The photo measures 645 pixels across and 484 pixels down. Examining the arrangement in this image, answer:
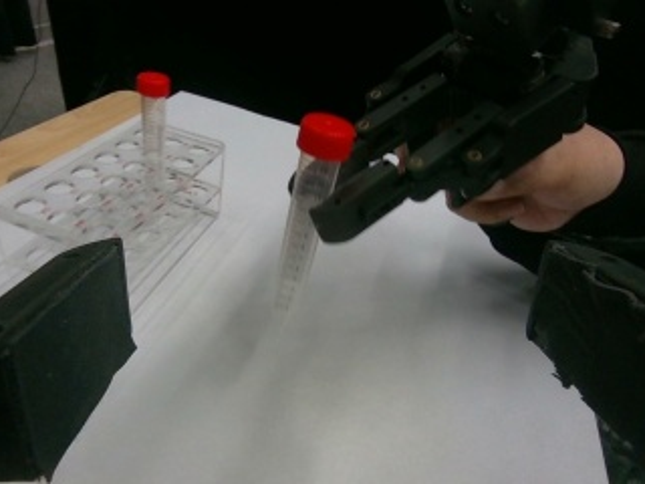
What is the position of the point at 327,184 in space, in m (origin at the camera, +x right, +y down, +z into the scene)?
(0.002, -0.023, 0.180)

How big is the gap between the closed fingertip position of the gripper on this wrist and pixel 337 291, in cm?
23.7

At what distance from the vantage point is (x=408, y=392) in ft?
0.945

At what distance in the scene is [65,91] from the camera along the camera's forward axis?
1360 mm

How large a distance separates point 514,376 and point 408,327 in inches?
3.09

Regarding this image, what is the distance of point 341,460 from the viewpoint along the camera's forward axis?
0.244 meters

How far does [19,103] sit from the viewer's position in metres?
1.751

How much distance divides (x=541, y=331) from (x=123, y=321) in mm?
84

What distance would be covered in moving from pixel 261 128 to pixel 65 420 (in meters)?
0.514

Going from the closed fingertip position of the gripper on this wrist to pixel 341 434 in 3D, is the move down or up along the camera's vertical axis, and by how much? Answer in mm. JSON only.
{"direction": "down", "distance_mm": 104}

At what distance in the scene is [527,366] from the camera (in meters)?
0.326

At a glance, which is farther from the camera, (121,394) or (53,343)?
(121,394)

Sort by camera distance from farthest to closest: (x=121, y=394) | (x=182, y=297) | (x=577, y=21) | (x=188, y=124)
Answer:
(x=188, y=124) → (x=182, y=297) → (x=121, y=394) → (x=577, y=21)

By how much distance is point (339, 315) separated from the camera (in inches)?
12.92

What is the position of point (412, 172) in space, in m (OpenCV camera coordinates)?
(0.036, -0.028, 0.181)

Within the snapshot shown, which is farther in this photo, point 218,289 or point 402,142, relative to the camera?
point 218,289

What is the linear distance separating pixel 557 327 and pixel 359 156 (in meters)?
0.138

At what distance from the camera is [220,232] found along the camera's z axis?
1.235 feet

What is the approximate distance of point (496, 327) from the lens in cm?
35.1

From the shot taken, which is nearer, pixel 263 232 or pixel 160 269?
pixel 160 269

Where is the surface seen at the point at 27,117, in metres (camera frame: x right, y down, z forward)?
(-1.203, -0.506, 1.684)

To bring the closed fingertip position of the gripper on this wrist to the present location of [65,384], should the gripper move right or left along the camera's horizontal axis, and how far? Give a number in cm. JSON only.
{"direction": "left", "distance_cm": 4.2}

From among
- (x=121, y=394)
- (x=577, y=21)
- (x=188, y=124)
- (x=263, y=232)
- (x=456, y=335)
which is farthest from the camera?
(x=188, y=124)

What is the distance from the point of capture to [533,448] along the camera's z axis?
0.900 ft

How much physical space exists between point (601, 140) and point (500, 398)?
0.170m

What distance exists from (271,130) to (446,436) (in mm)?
408

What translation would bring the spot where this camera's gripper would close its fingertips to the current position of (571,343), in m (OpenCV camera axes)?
(0.045, 0.011, -0.030)
